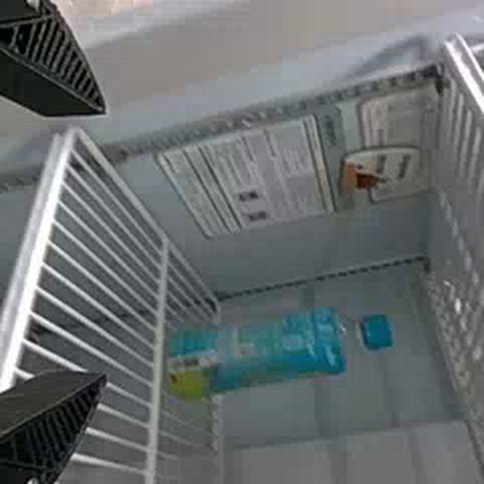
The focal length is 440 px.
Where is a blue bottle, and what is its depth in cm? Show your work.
Location: (265, 351)
Edge pixels: (167, 367), (342, 339)
Size in the image = √((342 - 167)² + (367 - 339)²) = 177 px
True size ≈ 15.9 cm
Depth = focal length · true size / size in the image = 440 · 15.9 / 177 = 39.5 cm
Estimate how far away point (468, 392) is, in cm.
45.6
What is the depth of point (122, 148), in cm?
37.0
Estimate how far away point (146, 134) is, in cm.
36.0
